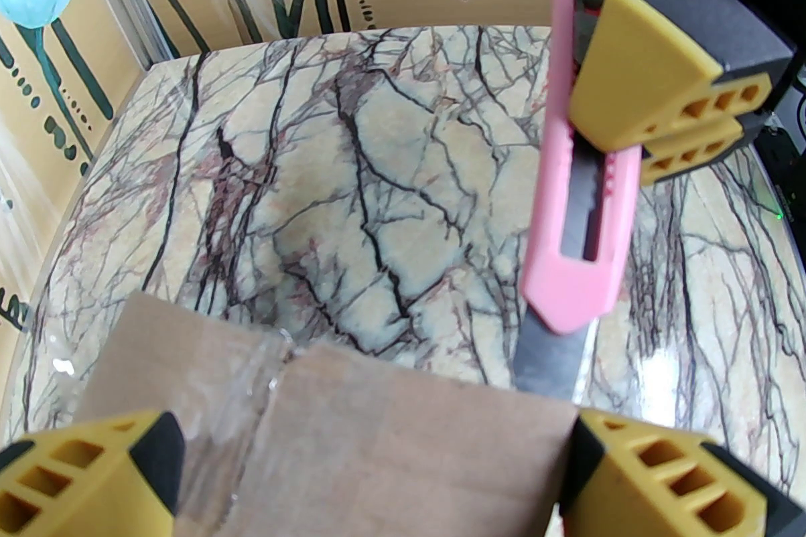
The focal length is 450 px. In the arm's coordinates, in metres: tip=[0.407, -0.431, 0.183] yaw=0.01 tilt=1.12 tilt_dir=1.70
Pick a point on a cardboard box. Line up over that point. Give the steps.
Cardboard box: at (333, 461)
Going straight down, the gripper lands at: (344, 427)
Error right in the picture ≈ -0.001 m
Error up in the picture ≈ -0.008 m
Picture right, in the arm's axes = (cos(yaw), sin(yaw)) = (cos(0.01), sin(0.01)) = (1.000, 0.010)
Picture up, in the arm's axes = (-sin(yaw), cos(yaw)) = (-0.010, 1.000)
Move = error right · picture right + error up · picture up = -0.001 · (1.000, 0.010) + (-0.008) · (-0.010, 1.000) = (-0.001, -0.008) m
Target = tip + move = (0.407, -0.431) + (-0.001, -0.008) = (0.406, -0.439) m
Length of the move = √((-0.001)² + (-0.008)²) = 0.008 m
Lined up already (within 0.02 m)? 0.008 < 0.02, so yes
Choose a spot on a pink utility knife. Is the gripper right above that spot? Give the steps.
Pink utility knife: at (586, 190)
Going straight down, the gripper lands at: (344, 427)
Error right in the picture ≈ 0.063 m
Error up in the picture ≈ 0.047 m
Picture right, in the arm's axes = (cos(yaw), sin(yaw)) = (cos(0.01), sin(0.01)) = (1.000, 0.010)
Picture up, in the arm's axes = (-sin(yaw), cos(yaw)) = (-0.010, 1.000)
Move = error right · picture right + error up · picture up = 0.063 · (1.000, 0.010) + 0.047 · (-0.010, 1.000) = (0.063, 0.048) m
Target = tip + move = (0.407, -0.431) + (0.063, 0.048) = (0.470, -0.383) m
Length of the move = √(0.063² + 0.048²) = 0.079 m
Lined up (within 0.02 m)? 0.079 ≥ 0.02, so no
